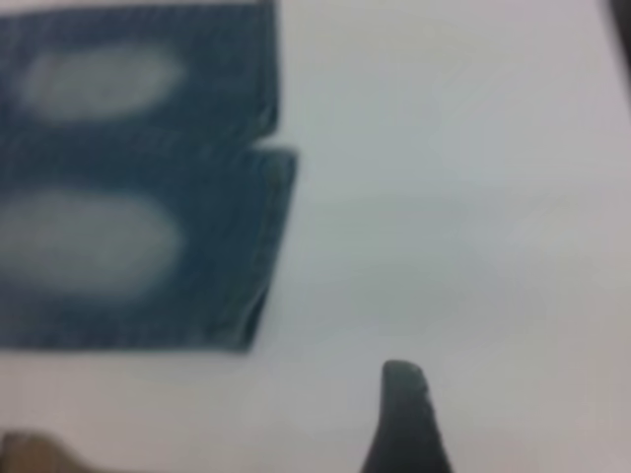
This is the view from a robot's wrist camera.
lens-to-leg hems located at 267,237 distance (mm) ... 452
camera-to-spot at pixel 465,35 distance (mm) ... 505
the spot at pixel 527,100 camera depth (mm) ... 468
